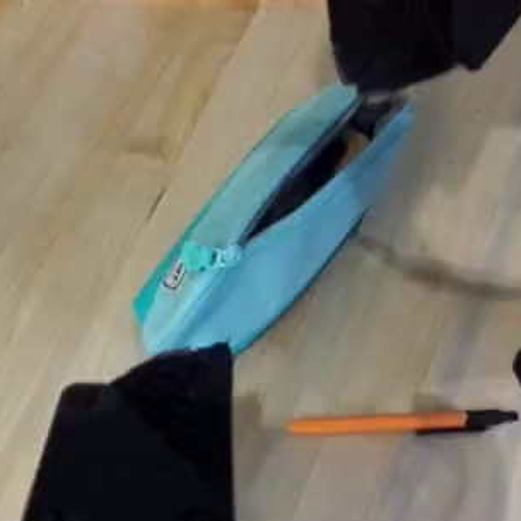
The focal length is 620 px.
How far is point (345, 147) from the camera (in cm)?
40.3
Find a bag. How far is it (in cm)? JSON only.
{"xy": [270, 228], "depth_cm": 35.7}
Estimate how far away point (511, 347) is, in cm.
41.7
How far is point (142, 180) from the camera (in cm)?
47.5
